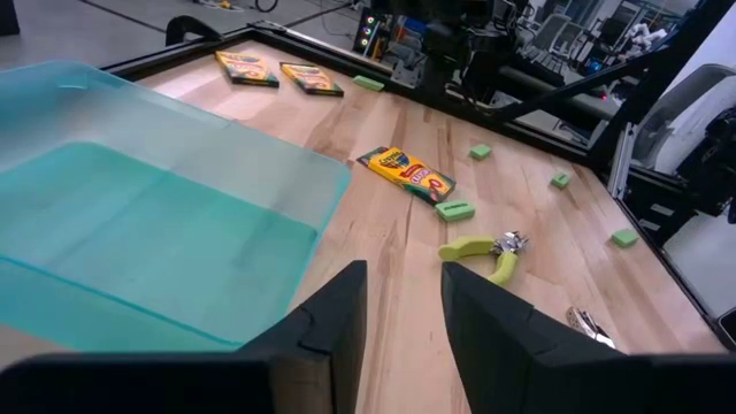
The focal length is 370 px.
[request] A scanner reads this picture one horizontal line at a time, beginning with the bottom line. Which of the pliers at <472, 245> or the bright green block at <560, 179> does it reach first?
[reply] the pliers
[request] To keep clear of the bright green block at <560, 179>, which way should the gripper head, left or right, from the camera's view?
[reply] left
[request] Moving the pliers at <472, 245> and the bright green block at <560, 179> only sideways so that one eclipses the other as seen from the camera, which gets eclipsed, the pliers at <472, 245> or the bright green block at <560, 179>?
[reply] the bright green block
